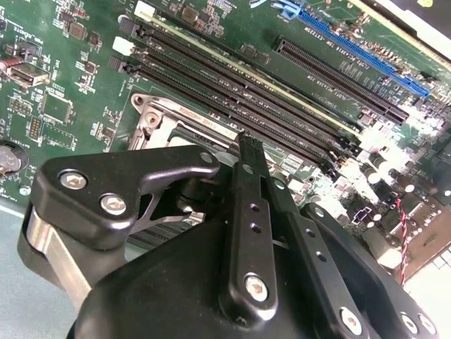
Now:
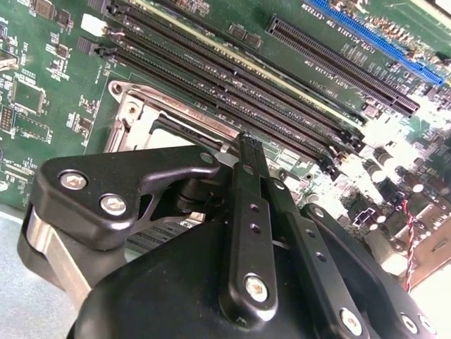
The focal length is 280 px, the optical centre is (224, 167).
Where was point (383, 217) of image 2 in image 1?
[379, 216]
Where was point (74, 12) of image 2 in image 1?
[103, 33]
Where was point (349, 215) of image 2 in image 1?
[348, 214]
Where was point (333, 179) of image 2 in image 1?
[334, 181]
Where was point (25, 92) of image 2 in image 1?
[54, 104]
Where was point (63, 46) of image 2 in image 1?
[92, 63]
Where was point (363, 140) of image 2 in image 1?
[360, 146]
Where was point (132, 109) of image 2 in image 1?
[152, 119]
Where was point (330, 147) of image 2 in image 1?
[331, 152]
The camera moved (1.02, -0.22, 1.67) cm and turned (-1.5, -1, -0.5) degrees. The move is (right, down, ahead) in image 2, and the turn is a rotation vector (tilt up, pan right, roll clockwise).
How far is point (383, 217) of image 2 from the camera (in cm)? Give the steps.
Same point in image 1: (379, 216)
Lens distortion: small
With the camera's turn undone = (379, 216) rotated by (1.5, 1, 0.5) degrees = (384, 210)
Disparity in y = 210 - 217 = -7 px, too small to triangulate
Depth by eye: about 17.7 cm
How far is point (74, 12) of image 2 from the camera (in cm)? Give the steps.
Same point in image 1: (103, 33)
Lens distortion: small
With the camera's turn undone = (103, 33) rotated by (1.5, 1, 0.5) degrees = (108, 24)
Disparity in x = 108 - 74 = 34 px
Pixels from centre = 108 - 224 = -116 px
Depth = (focal length * move right - pixels from centre * move ahead) / disparity = (280 * 1.02 - (-116) * 1.67) / 34 = (285.6 - (-193.72)) / 34 = 479.32 / 34 = 14.1 cm
